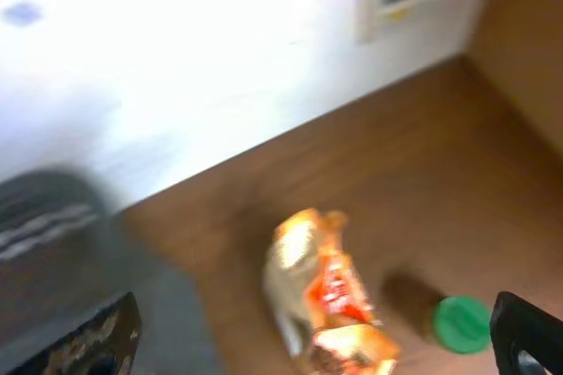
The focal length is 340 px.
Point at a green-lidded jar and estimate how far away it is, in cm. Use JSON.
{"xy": [460, 319], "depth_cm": 39.5}
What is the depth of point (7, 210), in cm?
29.4
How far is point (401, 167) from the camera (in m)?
0.571
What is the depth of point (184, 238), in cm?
54.9
